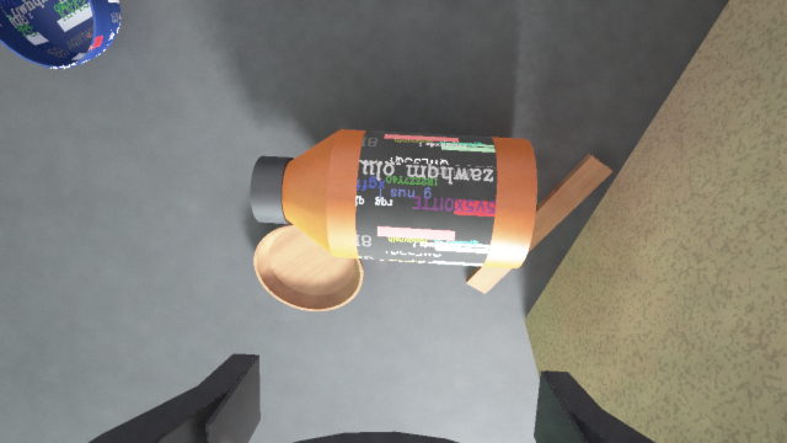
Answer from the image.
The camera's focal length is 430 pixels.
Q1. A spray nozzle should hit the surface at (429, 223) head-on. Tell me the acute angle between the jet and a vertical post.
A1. 10 deg

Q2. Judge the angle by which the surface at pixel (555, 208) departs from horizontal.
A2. 0 deg

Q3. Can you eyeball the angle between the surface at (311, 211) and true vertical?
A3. 55 deg

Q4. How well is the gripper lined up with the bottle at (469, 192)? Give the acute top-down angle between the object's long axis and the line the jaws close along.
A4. 0 deg

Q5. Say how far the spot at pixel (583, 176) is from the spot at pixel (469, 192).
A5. 7.8 cm

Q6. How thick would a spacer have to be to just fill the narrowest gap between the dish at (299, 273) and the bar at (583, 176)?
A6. 5.9 cm

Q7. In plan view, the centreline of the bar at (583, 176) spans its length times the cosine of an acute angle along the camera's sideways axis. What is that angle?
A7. 58 deg

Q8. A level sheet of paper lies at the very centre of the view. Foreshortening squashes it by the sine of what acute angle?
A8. 57 deg

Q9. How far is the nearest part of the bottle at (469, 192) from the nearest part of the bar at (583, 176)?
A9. 1.4 cm

